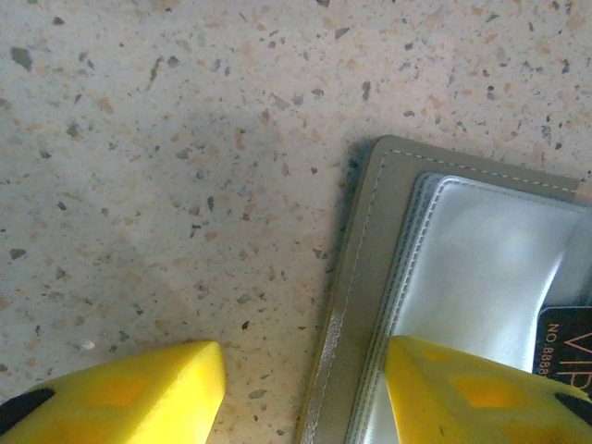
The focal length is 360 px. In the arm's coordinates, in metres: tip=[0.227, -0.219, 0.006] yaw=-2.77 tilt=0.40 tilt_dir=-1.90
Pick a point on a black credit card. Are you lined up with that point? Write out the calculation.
Black credit card: pixel (564, 332)
Spot straight below the gripper: (298, 349)
Gap right in the picture ≈ 0.073 m
Gap up in the picture ≈ 0.002 m
Picture right, in the arm's axes = (cos(yaw), sin(yaw)) = (cos(-2.77), sin(-2.77)) = (-0.932, -0.363)
Picture up, in the arm's axes = (-sin(yaw), cos(yaw)) = (0.363, -0.932)
Move = gap right × picture right + gap up × picture up = 0.073 × (-0.932, -0.363) + 0.002 × (0.363, -0.932) = (-0.067, -0.028) m
Goal = tip + move = (0.227, -0.219) + (-0.067, -0.028) = (0.160, -0.247) m
Distance to move = √((-0.067)² + (-0.028)²) = 0.073 m
Lined up (within 0.02 m)? 0.073 ≥ 0.02, so no
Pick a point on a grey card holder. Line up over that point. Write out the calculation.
Grey card holder: pixel (463, 242)
Spot straight below the gripper: (298, 349)
Gap right in the picture ≈ 0.041 m
Gap up in the picture ≈ 0.029 m
Picture right, in the arm's axes = (cos(yaw), sin(yaw)) = (cos(-2.77), sin(-2.77)) = (-0.932, -0.363)
Picture up, in the arm's axes = (-sin(yaw), cos(yaw)) = (0.363, -0.932)
Move = gap right × picture right + gap up × picture up = 0.041 × (-0.932, -0.363) + 0.029 × (0.363, -0.932) = (-0.028, -0.042) m
Goal = tip + move = (0.227, -0.219) + (-0.028, -0.042) = (0.199, -0.261) m
Distance to move = √((-0.028)² + (-0.042)²) = 0.050 m
Lined up before the move (within 0.02 m)? 0.050 ≥ 0.02, so no
